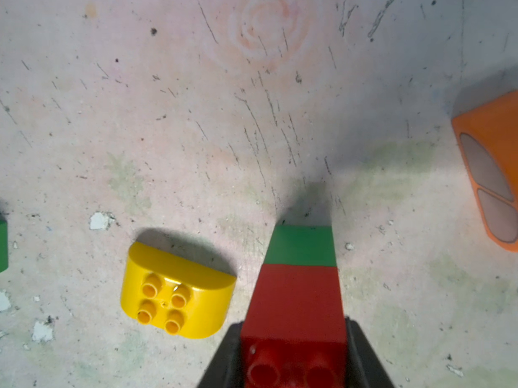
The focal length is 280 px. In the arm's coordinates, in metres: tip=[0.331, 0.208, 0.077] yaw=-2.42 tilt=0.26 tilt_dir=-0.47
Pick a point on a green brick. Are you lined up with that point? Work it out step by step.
Green brick: pixel (301, 251)
Spot straight below the gripper: (288, 333)
Offset right in the image ≈ 0.003 m
Offset up in the image ≈ 0.009 m
Image right, in the arm's axes = (cos(yaw), sin(yaw)) = (cos(-2.42), sin(-2.42)) = (-0.751, -0.661)
Image up, in the arm's axes = (-sin(yaw), cos(yaw)) = (0.661, -0.751)
Move = offset right * image right + offset up * image up = 0.003 * (-0.751, -0.661) + 0.009 * (0.661, -0.751) = (0.004, -0.009) m
Goal = tip + move = (0.331, 0.208) + (0.004, -0.009) = (0.335, 0.199) m
Length of the move = sqrt(0.004^2 + (-0.009)^2) = 0.010 m
Lined up (within 0.02 m)? 0.010 < 0.02, so yes
